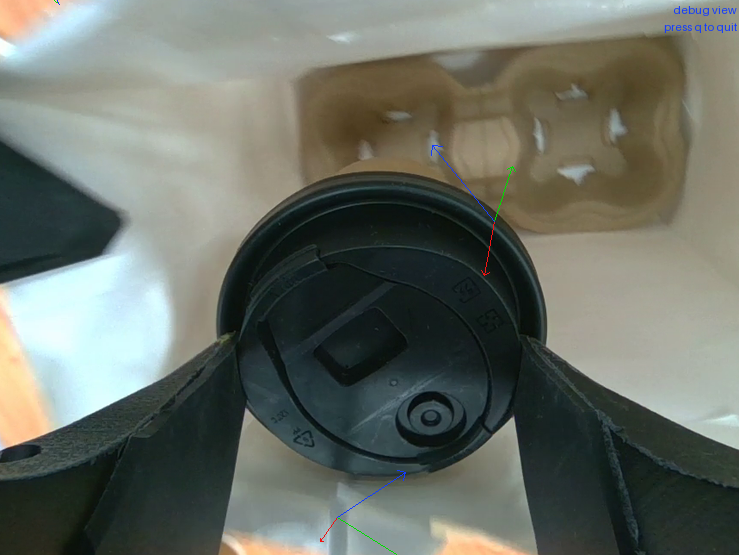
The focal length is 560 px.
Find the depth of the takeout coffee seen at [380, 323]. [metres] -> 0.134 m
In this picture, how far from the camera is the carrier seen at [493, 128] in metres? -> 0.324 m
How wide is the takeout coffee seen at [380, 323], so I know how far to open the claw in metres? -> 0.077 m
